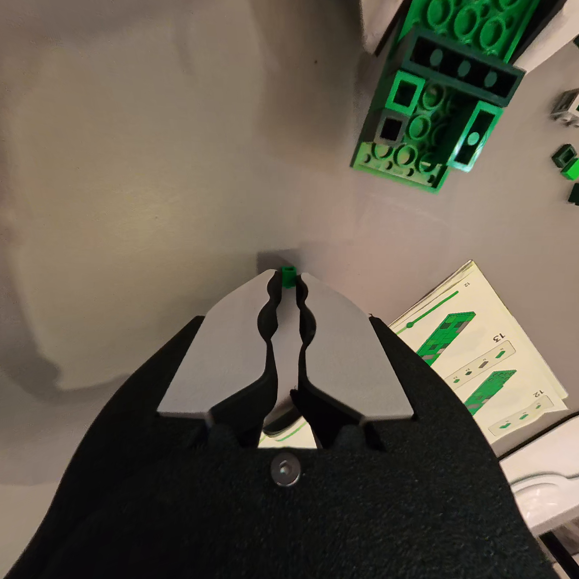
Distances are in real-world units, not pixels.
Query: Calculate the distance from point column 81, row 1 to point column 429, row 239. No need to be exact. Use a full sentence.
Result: distance from point column 81, row 1 to point column 429, row 239 is roughly 0.19 meters
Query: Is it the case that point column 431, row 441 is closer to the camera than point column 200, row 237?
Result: Yes
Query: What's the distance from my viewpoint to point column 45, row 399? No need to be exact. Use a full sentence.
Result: Point column 45, row 399 appears at a camera distance of 0.17 meters.
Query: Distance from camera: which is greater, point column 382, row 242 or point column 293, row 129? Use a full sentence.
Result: Between point column 382, row 242 and point column 293, row 129, the object deeper in the scene is point column 382, row 242.
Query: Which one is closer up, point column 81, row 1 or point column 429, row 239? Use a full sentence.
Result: Of the two, point column 81, row 1 and point column 429, row 239, the one nearest the camera is point column 81, row 1.
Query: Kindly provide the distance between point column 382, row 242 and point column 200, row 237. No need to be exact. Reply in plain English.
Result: Straight-line distance, point column 382, row 242 to point column 200, row 237: 0.10 meters.
